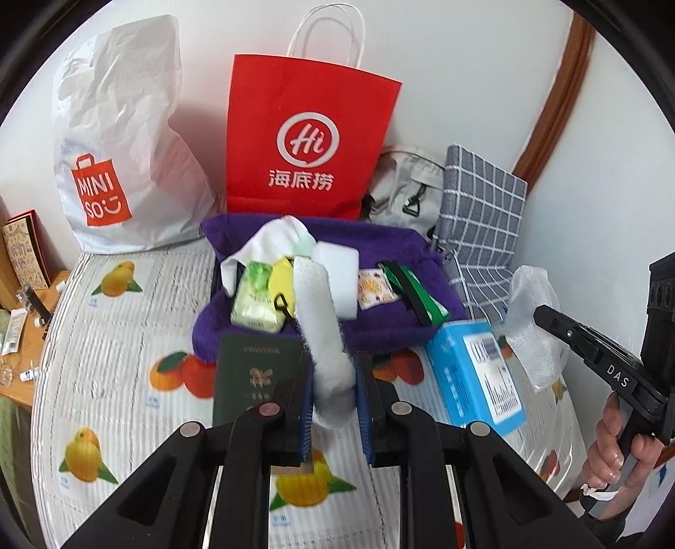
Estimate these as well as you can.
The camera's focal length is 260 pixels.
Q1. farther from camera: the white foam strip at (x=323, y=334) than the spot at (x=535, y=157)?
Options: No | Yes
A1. No

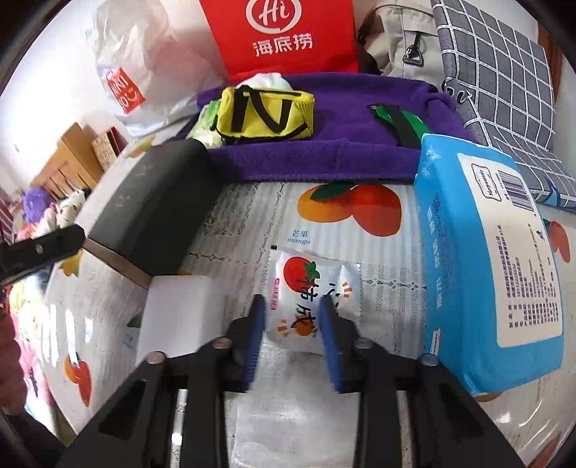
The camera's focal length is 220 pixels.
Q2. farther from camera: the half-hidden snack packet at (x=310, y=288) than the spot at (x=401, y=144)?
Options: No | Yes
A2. No

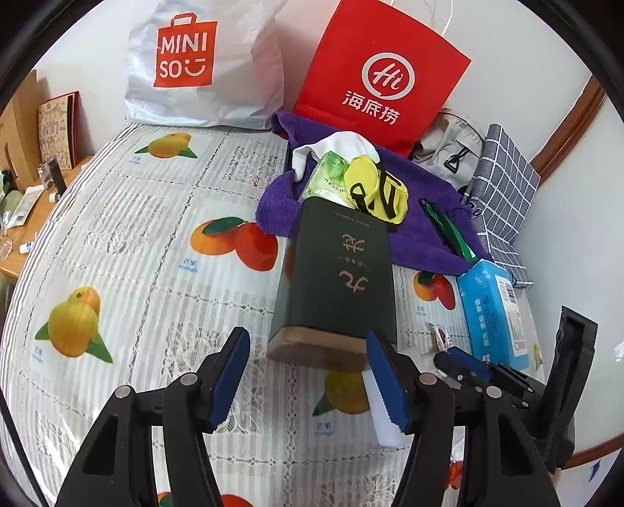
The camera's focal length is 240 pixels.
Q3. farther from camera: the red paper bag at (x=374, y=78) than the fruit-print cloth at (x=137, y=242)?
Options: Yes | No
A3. Yes

